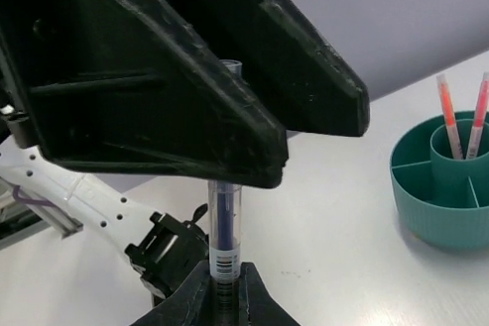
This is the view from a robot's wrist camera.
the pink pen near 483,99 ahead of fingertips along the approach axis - 26.1 cm
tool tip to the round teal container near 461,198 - 37.2 cm
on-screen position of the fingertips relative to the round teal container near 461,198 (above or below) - below
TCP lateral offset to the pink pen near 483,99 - right 24.5 cm
